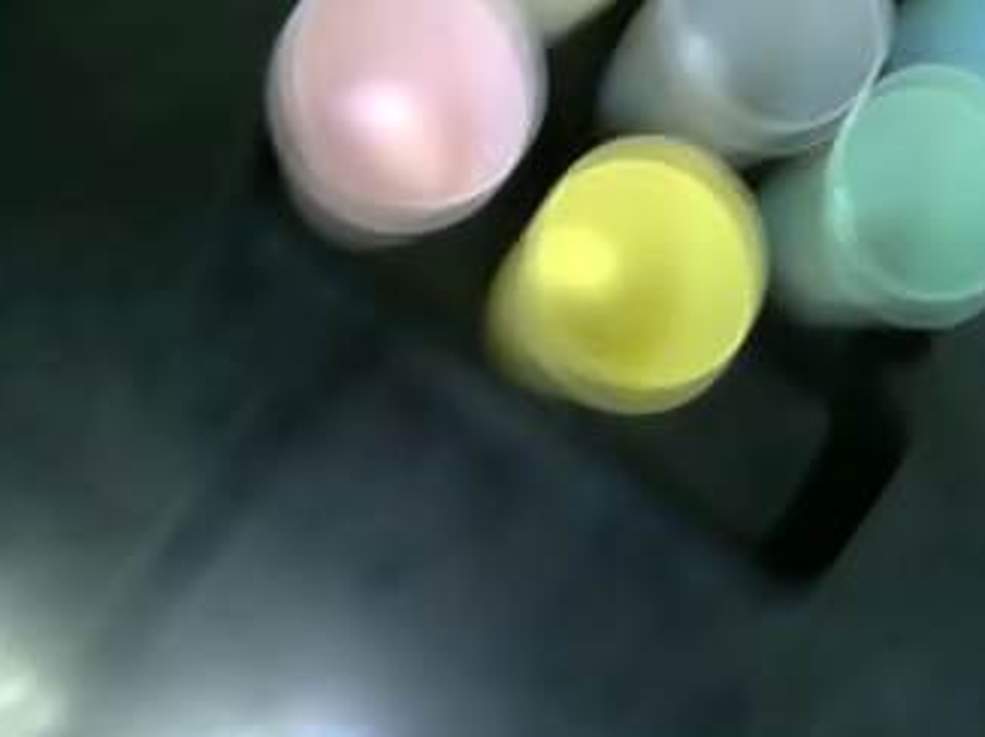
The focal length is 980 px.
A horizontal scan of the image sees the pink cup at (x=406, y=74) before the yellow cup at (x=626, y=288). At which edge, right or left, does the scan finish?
Right

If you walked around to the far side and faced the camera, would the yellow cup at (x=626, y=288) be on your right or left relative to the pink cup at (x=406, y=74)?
Left

